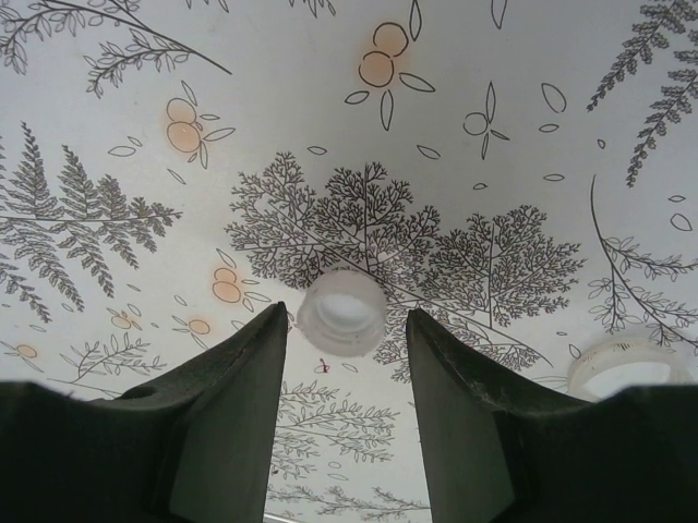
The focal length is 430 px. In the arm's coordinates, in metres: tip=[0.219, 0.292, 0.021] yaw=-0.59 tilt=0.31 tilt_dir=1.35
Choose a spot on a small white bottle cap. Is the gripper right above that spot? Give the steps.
Small white bottle cap: pixel (343, 307)
Going straight down, the gripper lands at: (346, 314)
Error right in the picture: about -0.001 m
Error up in the picture: about 0.002 m
Picture right, in the arm's axes = (cos(yaw), sin(yaw)) = (cos(-0.59), sin(-0.59)) = (0.831, -0.556)
Picture up, in the arm's axes = (-sin(yaw), cos(yaw)) = (0.556, 0.831)
Move = error right * picture right + error up * picture up = -0.001 * (0.831, -0.556) + 0.002 * (0.556, 0.831) = (0.000, 0.002) m
New position = tip + move = (0.219, 0.292) + (0.000, 0.002) = (0.219, 0.294) m
Length of the move = sqrt(0.000^2 + 0.002^2) = 0.002 m
Lined up (within 0.02 m)? 0.002 < 0.02, so yes
